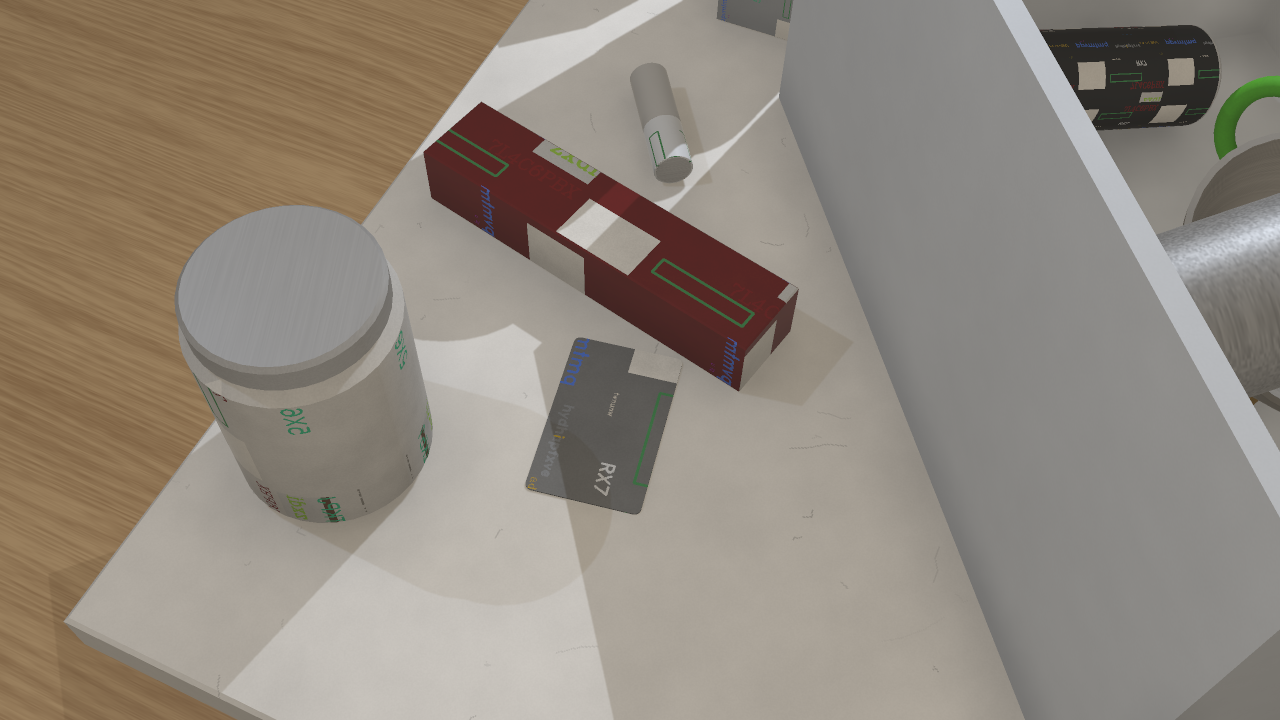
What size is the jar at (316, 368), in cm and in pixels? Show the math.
True size ≈ 14.0 cm
Endpoints: (241, 217), (385, 505)
Apparent size = √((385 - 241)² + (505 - 217)²) = 322 px
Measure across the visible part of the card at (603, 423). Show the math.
True size ≈ 5.3 cm
Endpoints: (551, 409), (660, 440)
Apparent size = √((660 - 551)² + (440 - 409)²) = 113 px
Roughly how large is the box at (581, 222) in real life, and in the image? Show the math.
True size ≈ 19.9 cm
Endpoints: (443, 135), (777, 345)
Apparent size = √((777 - 443)² + (345 - 135)²) = 395 px
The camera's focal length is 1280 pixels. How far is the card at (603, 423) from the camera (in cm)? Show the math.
Distance from the camera = focal length × true size / apparent size = 1280 × 5.3 / 113 = 60.0 cm
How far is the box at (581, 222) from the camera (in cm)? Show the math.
Distance from the camera = focal length × true size / apparent size = 1280 × 19.9 / 395 = 64.5 cm
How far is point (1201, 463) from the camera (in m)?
0.36
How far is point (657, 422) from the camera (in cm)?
59.9
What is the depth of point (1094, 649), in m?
0.45
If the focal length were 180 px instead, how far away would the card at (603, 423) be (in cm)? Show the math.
Distance from the camera = focal length × true size / apparent size = 180 × 5.3 / 113 = 8.4 cm
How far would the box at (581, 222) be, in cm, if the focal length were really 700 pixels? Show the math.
Distance from the camera = focal length × true size / apparent size = 700 × 19.9 / 395 = 35.3 cm
